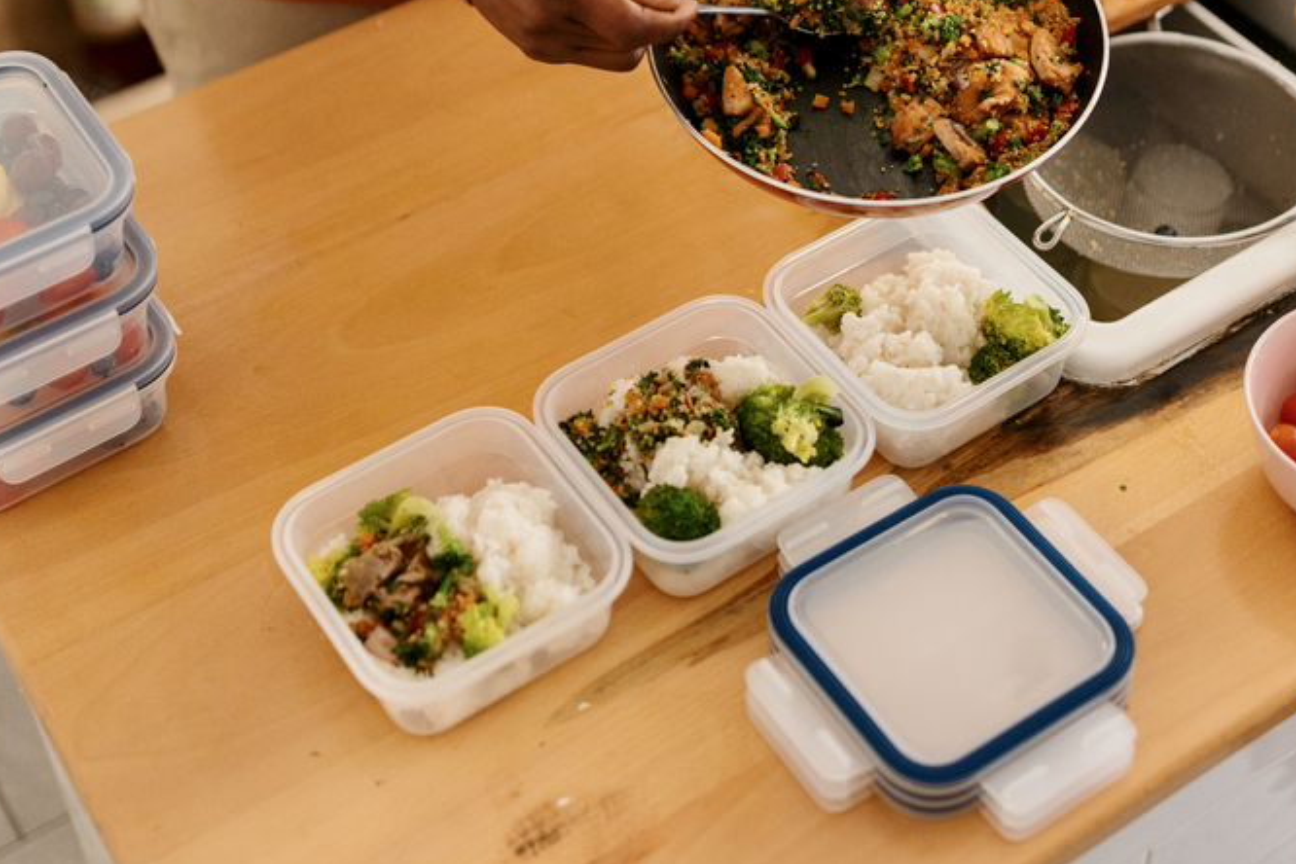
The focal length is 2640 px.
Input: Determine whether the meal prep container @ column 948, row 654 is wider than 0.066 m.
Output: Yes.
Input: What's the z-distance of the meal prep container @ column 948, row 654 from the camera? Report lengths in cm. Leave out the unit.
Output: 118
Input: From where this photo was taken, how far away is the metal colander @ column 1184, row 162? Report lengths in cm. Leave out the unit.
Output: 150
